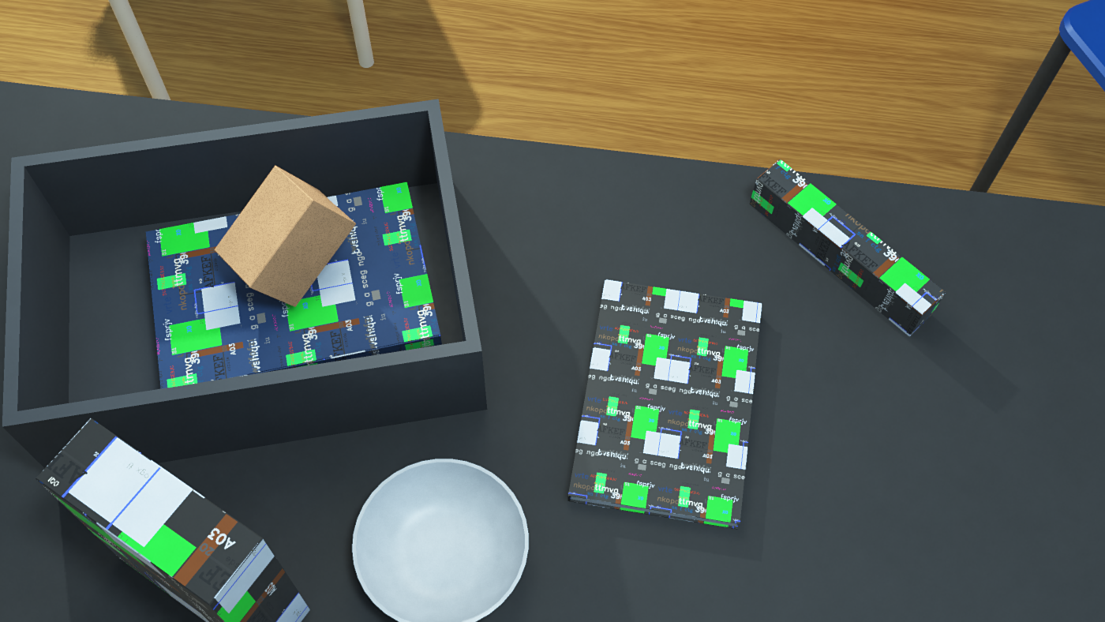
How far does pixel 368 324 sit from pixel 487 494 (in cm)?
18.9

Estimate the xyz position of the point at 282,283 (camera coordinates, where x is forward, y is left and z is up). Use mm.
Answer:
(1045, 235, 24)

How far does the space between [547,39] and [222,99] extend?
24.79 inches

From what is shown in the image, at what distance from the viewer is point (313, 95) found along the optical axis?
2.272 meters

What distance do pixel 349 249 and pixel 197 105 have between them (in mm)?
265

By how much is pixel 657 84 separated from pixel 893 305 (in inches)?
49.74

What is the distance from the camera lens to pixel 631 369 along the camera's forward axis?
108.8cm

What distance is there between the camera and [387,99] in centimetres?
227.0

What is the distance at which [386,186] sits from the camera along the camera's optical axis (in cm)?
115.0

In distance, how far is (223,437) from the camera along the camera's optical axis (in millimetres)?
1035

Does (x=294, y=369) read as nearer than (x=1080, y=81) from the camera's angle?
Yes

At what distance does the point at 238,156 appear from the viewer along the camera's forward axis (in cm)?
110.1

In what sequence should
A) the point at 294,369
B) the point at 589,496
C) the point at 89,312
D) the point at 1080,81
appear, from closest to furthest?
the point at 294,369, the point at 589,496, the point at 89,312, the point at 1080,81

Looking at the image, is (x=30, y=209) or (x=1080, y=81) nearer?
(x=30, y=209)

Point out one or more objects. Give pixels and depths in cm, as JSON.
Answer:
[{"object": "bowl", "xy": [440, 542], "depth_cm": 102.2}]

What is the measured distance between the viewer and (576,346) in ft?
3.659

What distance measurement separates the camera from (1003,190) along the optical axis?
86.17 inches

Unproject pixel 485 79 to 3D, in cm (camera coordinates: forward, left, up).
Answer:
(229.5, 12.7, 44.2)
